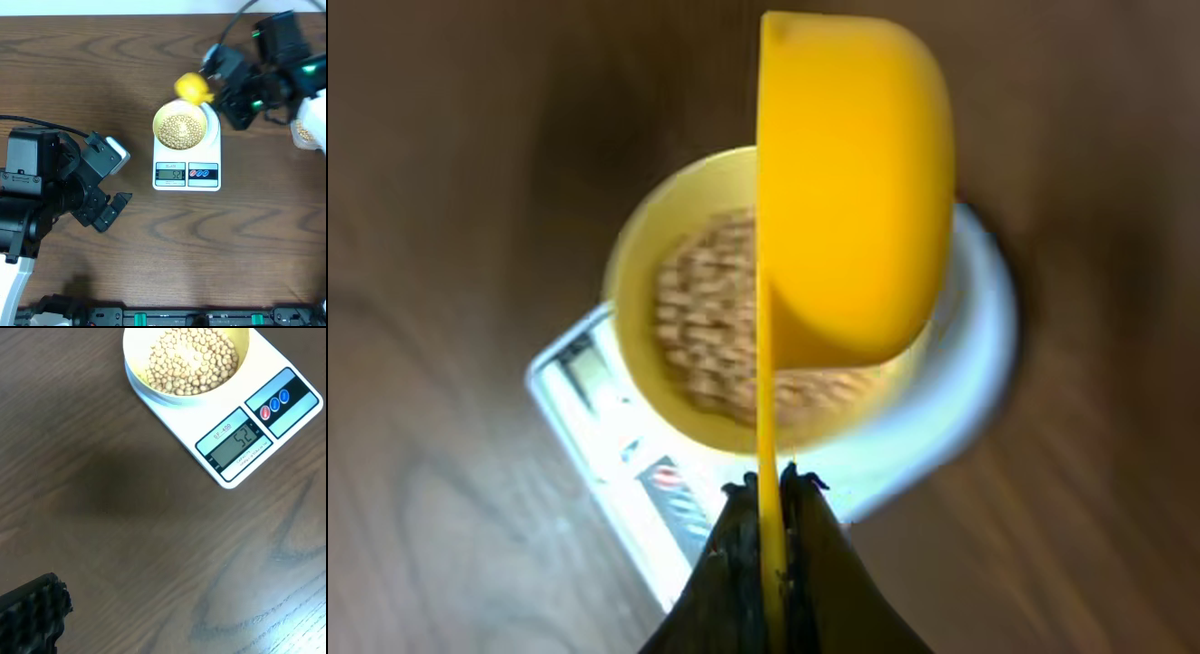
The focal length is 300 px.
> Distance of the pale yellow round bowl at (132, 364) from the lens? I need it in cm. Digits only.
31
> For this image, determine the depth of the point at (13, 437). I need it in cm. Digits only.
38
> Please report the distance between the lens and the point at (180, 569). I need it in cm. Digits only.
31
